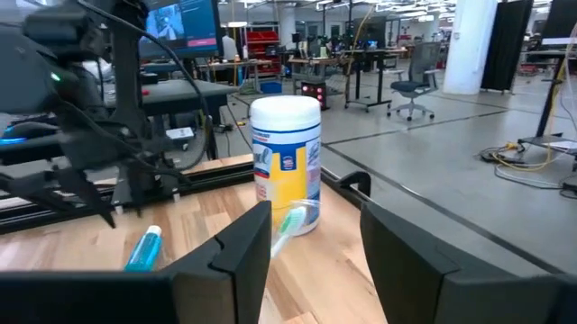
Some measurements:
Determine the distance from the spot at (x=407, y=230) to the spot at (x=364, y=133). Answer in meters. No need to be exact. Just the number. 3.96
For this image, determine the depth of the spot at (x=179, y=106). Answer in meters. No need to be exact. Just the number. 1.03
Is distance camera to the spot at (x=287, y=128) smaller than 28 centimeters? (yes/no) No.
